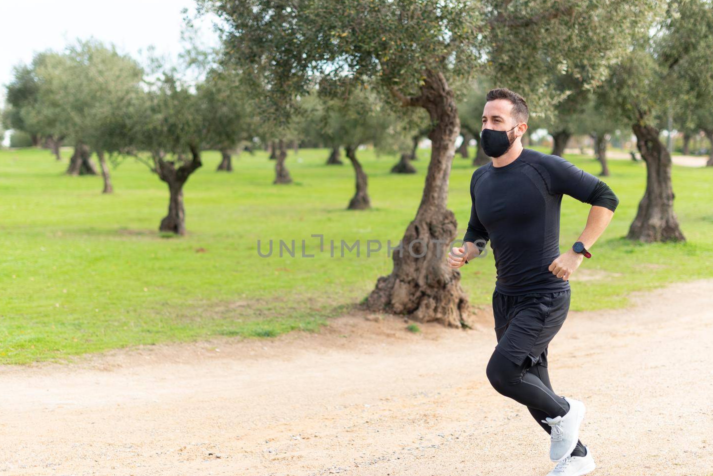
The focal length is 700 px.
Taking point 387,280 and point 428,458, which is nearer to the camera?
point 428,458

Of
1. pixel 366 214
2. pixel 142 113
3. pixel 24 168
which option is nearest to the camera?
pixel 142 113

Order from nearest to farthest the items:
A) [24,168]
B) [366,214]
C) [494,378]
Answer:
1. [494,378]
2. [366,214]
3. [24,168]

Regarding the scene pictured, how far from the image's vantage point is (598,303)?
12883 millimetres

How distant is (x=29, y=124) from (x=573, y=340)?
5456cm

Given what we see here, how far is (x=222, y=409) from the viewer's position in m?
7.19

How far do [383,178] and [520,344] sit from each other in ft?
160

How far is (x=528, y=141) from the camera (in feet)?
198

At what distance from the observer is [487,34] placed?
11506 millimetres

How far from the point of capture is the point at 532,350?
458 cm

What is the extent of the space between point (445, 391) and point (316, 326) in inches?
138

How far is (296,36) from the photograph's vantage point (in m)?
10.6

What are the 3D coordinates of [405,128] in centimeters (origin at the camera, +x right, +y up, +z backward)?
(104, 234, -1495)

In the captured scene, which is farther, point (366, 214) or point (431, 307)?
point (366, 214)

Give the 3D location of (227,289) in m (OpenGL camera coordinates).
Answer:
(-2.61, -1.05, -14.22)

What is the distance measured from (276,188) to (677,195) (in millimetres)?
23690

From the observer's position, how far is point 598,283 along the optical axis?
14.9 metres

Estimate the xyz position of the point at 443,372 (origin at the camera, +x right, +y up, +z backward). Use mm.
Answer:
(1096, -1696, -8797)

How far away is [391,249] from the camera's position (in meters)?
20.6

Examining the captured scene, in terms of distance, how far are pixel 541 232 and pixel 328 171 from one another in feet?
184

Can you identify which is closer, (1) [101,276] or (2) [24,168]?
(1) [101,276]

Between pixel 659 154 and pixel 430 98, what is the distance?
36.1 ft

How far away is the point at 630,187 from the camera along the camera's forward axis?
42.8 metres
